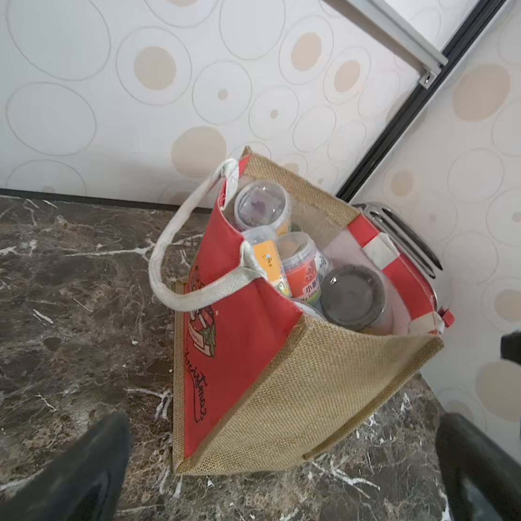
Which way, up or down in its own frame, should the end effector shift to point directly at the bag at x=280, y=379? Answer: down
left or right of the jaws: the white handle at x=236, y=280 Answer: left
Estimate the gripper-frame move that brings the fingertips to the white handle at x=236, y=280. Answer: 1.4 inches left, then 1.8 inches down, then 6.1 inches forward
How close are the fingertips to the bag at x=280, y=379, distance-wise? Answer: 6.5 inches
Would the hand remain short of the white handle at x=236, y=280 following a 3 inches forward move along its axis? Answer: yes
